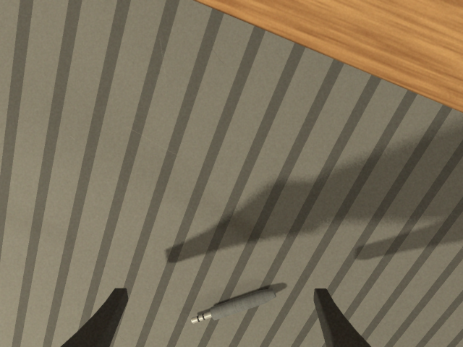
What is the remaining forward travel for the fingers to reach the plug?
0.6 inches.
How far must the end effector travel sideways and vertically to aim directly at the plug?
Right by 0.4 inches and down by 0.8 inches.
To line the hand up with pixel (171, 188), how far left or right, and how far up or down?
Left by 1.0 inches and up by 2.0 inches.
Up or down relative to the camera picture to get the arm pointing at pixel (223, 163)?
Up.
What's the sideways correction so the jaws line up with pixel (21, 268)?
Left by 4.5 inches.
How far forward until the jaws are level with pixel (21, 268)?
0.7 inches.
